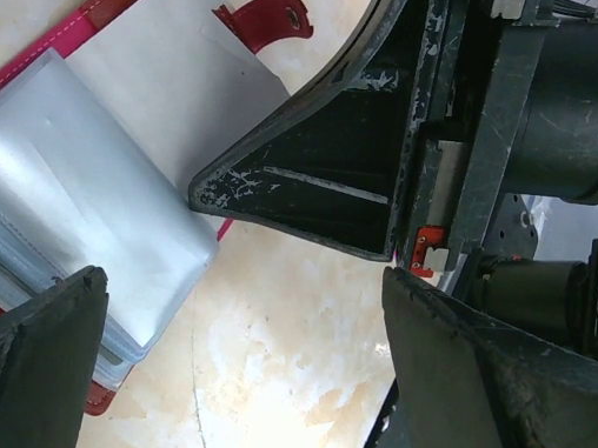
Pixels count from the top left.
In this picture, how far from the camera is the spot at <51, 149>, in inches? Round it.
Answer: 6 in
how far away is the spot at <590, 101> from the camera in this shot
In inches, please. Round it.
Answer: 6 in
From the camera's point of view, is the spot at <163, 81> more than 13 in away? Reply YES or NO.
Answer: NO
